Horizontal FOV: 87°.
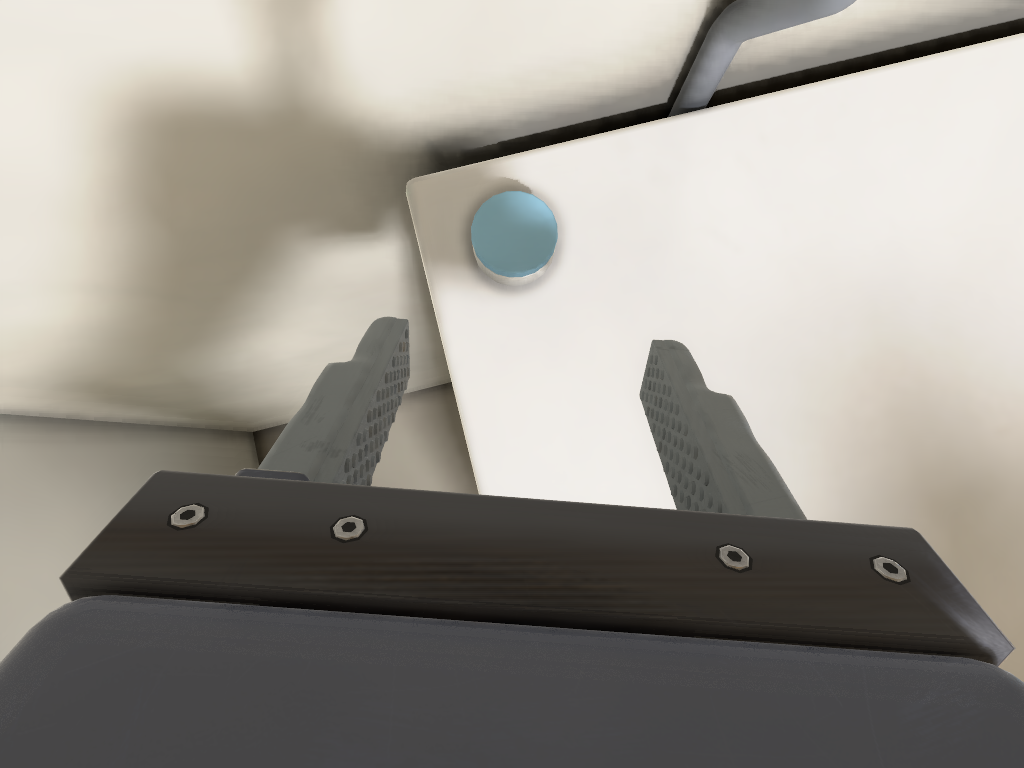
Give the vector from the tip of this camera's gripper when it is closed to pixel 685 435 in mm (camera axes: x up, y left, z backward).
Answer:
(-20, -35, 40)

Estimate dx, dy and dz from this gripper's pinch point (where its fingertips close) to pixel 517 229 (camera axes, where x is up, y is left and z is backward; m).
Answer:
(0.063, 0.002, -0.084)

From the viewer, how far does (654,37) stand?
0.815ft

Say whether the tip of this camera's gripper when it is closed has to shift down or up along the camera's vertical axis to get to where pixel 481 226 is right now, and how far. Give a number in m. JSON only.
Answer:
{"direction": "up", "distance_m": 0.064}

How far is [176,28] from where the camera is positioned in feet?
0.604

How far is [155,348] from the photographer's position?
19.05 inches

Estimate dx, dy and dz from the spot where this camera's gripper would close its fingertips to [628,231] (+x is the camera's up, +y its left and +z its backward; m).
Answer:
(0.068, -0.053, -0.105)

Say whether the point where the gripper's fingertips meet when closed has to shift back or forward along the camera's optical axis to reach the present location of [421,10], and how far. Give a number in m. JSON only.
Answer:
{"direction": "forward", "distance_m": 0.038}

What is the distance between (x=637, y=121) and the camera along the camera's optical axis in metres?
0.315

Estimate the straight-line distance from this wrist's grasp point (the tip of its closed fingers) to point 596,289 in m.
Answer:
0.114

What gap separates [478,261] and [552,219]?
0.040 metres

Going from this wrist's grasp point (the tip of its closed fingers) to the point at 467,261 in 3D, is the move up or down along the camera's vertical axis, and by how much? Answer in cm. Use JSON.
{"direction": "up", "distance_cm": 5.2}

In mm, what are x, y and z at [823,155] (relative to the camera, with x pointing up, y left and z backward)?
(115, -157, -273)

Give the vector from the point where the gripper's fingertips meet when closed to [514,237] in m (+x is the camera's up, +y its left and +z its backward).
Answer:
(0.059, 0.004, -0.083)

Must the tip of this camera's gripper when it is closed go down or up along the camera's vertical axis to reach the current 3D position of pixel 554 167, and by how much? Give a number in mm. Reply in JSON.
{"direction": "up", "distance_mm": 101}

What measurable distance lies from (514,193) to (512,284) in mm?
42

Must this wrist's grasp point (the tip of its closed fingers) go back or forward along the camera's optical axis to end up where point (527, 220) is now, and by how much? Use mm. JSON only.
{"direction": "forward", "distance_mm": 84}

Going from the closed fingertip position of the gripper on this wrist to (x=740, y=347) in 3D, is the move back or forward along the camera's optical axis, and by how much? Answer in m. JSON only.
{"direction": "forward", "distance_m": 0.098}

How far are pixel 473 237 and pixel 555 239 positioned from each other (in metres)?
0.037

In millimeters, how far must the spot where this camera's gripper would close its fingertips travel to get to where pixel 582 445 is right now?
103
